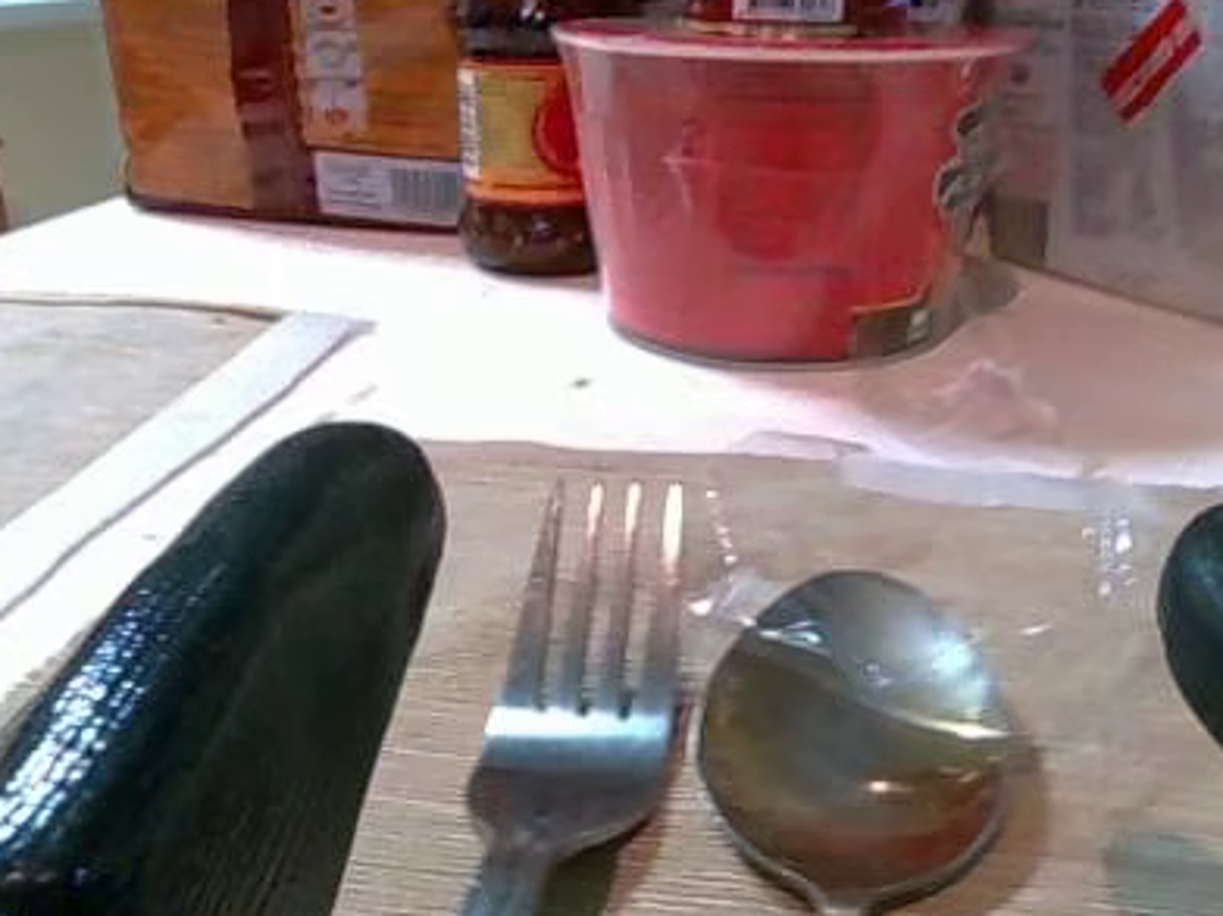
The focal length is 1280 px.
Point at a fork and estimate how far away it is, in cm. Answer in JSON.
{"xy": [567, 776], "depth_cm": 17.0}
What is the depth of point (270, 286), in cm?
42.3
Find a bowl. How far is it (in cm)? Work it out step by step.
Location: (783, 189)
Opposite edges: (587, 187), (981, 200)
Size in pixels = √((981 - 587)² + (200 - 187)²) = 394 px
Real size ≈ 10.9 cm
Distance from the camera = focal length · real size / size in pixels = 1280 · 10.9 / 394 = 35.4 cm
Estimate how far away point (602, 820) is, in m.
0.162
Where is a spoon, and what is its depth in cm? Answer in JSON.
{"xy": [852, 739], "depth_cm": 16.9}
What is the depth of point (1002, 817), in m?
0.166
